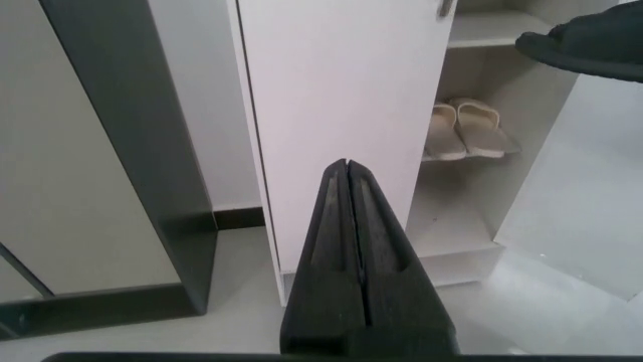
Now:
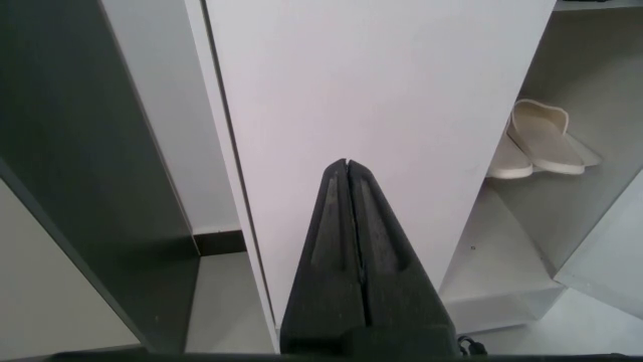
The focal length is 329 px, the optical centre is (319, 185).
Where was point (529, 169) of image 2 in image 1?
[463, 153]
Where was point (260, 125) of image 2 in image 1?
[272, 120]
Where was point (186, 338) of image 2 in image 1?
[209, 291]
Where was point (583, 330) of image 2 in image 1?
[524, 286]
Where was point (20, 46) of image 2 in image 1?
[121, 72]
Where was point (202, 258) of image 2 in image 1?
[219, 232]
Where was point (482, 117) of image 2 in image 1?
[413, 115]
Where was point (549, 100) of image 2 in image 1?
[486, 103]
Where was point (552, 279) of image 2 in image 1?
[492, 240]
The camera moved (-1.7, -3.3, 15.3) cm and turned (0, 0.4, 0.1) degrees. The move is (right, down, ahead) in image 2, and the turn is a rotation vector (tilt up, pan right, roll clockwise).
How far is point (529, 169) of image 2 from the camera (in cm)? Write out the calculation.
Match in image 1: (463, 153)
Lens distortion: small
Without the rotation = (463, 153) rotated by (0, -0.4, -0.1) degrees = (460, 153)
Shift in x = 460 − 529 = -69 px
Pixels from centre = 460 − 319 = 141 px
Depth = (focal length × move right − pixels from centre × move ahead) / shift = (329 × (-1.7) − 141 × 15.3) / (-69) = (-559.3 − 2157.3) / (-69) = -2716.6 / (-69) = 39.4 cm
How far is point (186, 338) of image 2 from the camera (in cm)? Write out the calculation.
Match in image 1: (209, 291)
Lens distortion: small
Without the rotation = (209, 291) rotated by (0, -0.4, -0.1) degrees = (207, 291)
Shift in y = 291 − 338 = -47 px
Pixels from centre = 291 − 185 = 106 px
Depth = (focal length × move down − pixels from centre × move ahead) / shift = (329 × (-3.3) − 106 × 15.3) / (-47) = (-1085.7 − 1621.8) / (-47) = -2707.5 / (-47) = 57.6 cm
